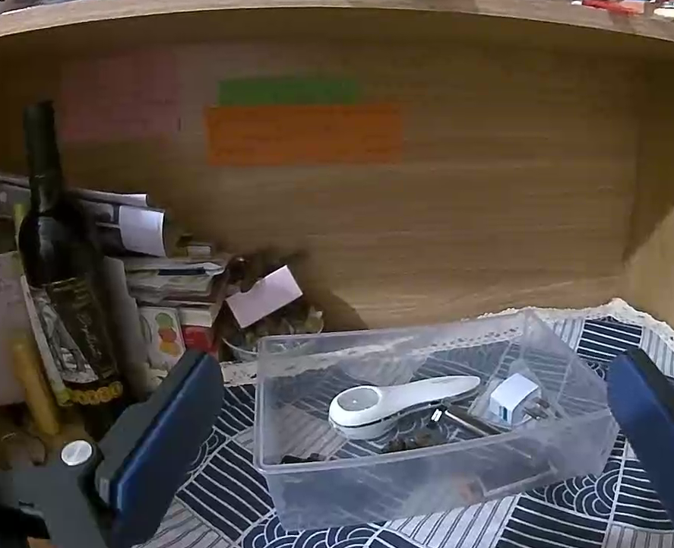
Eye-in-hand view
Prompt: If you measured straight from the point at (597, 245) to the point at (41, 3) with a ruler, what would you get?
Response: 660 mm

Prompt: How much is the distance from the point at (536, 260) to the point at (278, 470)?
Response: 427 mm

Prompt: Along the viewing direction, how far away is the point at (536, 260)?
Response: 548 mm

Prompt: Say the depth of the point at (41, 3).
Response: 248 mm

Prompt: What distance is the point at (235, 368) from the camera at?
Response: 441 mm

Prompt: Need to know the nearer one: the point at (597, 245) or the point at (278, 470).
Response: the point at (278, 470)

Prompt: How far does the point at (107, 92) lie from the point of view of this shot?
Response: 436 mm

